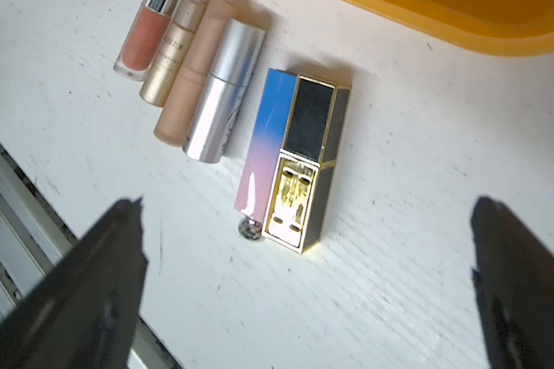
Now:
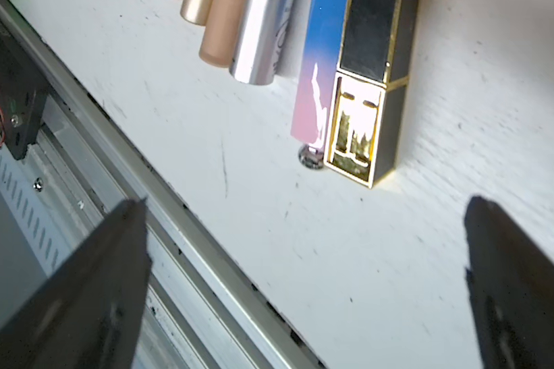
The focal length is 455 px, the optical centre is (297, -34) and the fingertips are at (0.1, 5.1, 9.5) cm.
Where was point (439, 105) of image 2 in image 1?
[358, 185]
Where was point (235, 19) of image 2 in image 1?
[193, 102]
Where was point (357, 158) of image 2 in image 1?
[292, 229]
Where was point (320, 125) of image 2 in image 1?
[261, 199]
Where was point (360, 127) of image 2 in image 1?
[296, 201]
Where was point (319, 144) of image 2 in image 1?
[258, 216]
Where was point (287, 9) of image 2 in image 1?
[239, 97]
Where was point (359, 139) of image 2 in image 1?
[295, 211]
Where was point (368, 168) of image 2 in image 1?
[300, 237]
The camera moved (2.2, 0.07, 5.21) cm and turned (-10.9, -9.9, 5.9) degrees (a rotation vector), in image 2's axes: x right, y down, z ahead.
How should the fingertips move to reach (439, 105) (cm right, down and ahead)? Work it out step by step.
Match in image 1: (358, 185)
Lens distortion: small, but non-square pixels can throw off triangulation
Depth by eye ≈ 18.1 cm
Right of the camera ≈ 5.6 cm
Down from the camera ≈ 5.2 cm
From the fingertips = (right, down, depth) − fingertips = (5.6, 5.2, 18.1) − (0.1, 5.1, 9.5) = (5.5, 0.1, 8.6) cm
If I closed now, would that point be between the fingertips? no
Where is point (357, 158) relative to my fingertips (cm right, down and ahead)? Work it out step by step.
Match in image 1: (292, 229)
Lens distortion: small, but non-square pixels can throw off triangulation
Depth by eye ≈ 17.8 cm
Right of the camera ≈ 2.4 cm
Down from the camera ≈ 7.0 cm
From the fingertips = (right, down, depth) − fingertips = (2.4, 7.0, 17.8) − (0.1, 5.1, 9.5) = (2.3, 1.9, 8.3) cm
If I closed now, would that point be between the fingertips? no
